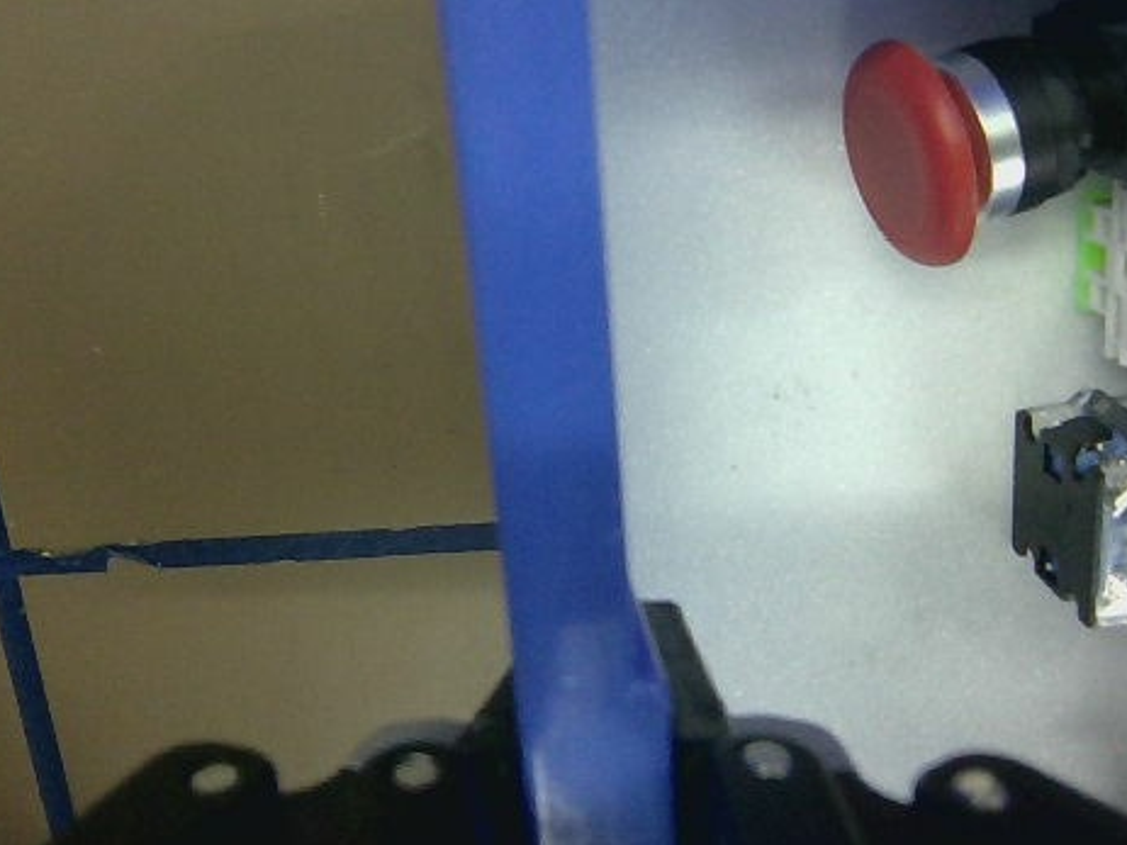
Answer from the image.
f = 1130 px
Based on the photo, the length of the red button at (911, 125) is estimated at 36 millimeters.
